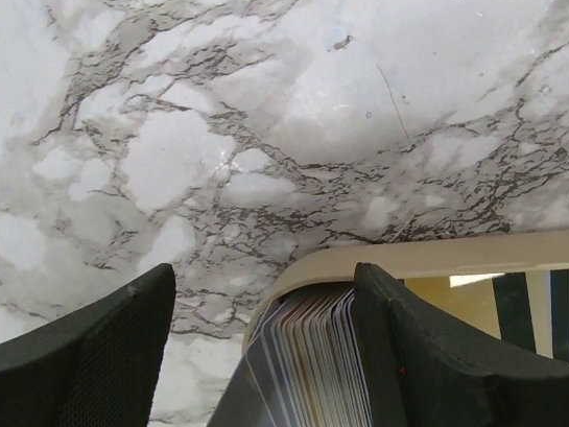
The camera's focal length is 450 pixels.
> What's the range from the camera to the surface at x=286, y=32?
18.7 centimetres
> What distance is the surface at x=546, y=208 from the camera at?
18.4 centimetres
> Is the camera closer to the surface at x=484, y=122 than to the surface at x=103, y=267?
yes
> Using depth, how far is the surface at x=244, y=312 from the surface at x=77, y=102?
12.7 centimetres
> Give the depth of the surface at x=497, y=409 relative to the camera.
5.3 centimetres
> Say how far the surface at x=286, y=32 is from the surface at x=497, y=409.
16.8 centimetres
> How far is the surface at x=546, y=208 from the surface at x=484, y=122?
4.4 centimetres
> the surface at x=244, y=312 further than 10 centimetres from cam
yes
